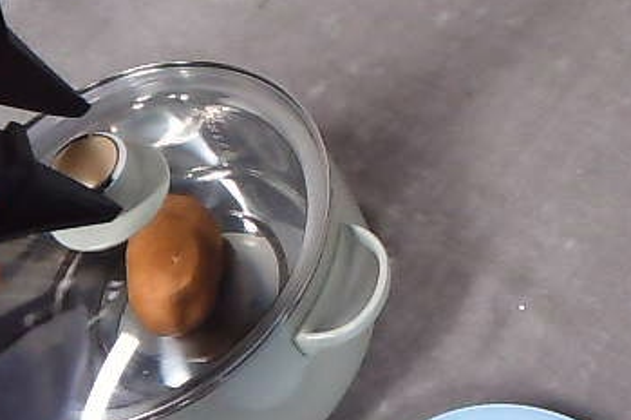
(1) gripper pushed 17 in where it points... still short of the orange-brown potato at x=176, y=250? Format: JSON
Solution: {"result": false}
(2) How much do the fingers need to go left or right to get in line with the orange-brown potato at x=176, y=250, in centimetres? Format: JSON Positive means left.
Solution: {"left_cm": 11.6}
